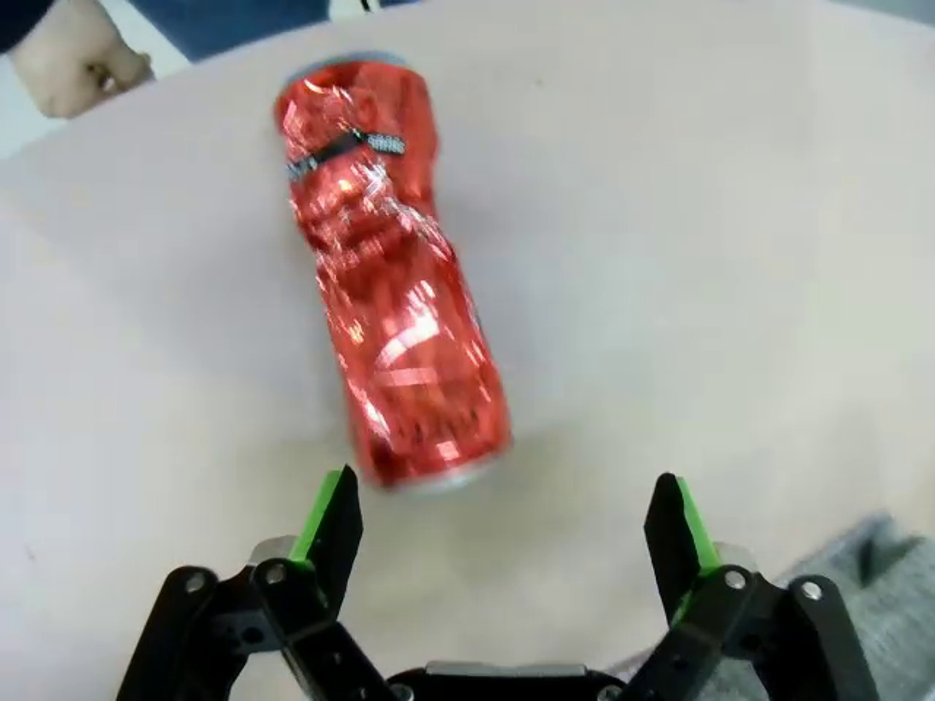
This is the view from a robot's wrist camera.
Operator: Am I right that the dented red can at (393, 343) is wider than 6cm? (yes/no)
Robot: No
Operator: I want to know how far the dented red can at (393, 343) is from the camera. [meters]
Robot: 0.144m
